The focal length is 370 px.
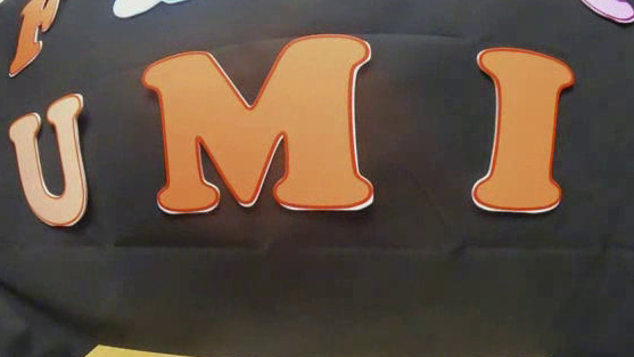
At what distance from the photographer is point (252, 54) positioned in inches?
20.28

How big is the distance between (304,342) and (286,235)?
261mm

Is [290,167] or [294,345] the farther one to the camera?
[294,345]

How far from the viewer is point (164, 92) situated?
0.541 metres

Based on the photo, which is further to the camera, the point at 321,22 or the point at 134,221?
the point at 134,221

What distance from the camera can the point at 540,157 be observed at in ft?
1.604

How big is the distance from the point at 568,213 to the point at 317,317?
495 millimetres

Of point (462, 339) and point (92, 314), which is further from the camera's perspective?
point (92, 314)

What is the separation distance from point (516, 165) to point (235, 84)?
16.99 inches

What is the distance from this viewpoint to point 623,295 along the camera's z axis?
51.6cm

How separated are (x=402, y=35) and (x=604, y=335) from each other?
0.760 meters

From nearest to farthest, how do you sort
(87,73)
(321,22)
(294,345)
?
(321,22)
(87,73)
(294,345)

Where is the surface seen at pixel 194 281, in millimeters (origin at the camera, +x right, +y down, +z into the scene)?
(-229, 204, 624)

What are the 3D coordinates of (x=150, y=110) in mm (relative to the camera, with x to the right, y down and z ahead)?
(-264, -143, 553)

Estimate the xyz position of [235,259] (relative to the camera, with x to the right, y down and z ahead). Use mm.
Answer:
(-141, 152, 601)

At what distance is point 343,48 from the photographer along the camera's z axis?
496mm

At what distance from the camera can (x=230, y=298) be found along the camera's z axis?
62.7 cm

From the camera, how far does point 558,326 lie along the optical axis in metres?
0.558

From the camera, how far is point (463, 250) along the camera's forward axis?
54.7 cm

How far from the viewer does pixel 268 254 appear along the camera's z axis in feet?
1.939

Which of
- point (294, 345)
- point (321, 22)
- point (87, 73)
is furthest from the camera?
point (294, 345)

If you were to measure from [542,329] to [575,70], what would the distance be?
0.546m

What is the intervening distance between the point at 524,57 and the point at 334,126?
31.2cm
